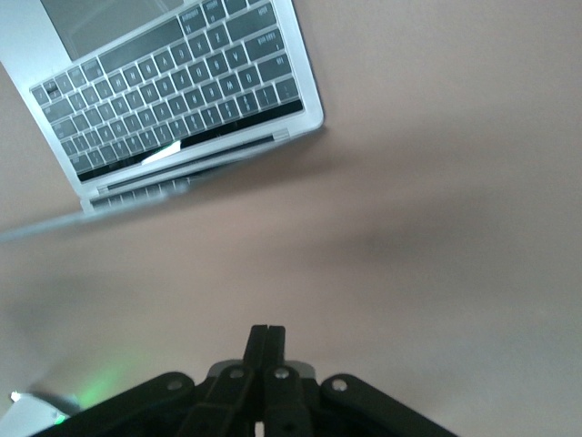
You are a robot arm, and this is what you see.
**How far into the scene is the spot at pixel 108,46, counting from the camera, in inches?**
12.3 inches.

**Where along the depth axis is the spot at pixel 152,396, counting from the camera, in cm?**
10.2 centimetres.

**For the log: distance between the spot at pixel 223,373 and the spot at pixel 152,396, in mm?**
23 millimetres.

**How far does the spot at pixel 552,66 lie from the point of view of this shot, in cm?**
23.7 centimetres.

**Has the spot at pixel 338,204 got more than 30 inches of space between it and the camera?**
No.

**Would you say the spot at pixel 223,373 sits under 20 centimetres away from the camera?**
Yes.

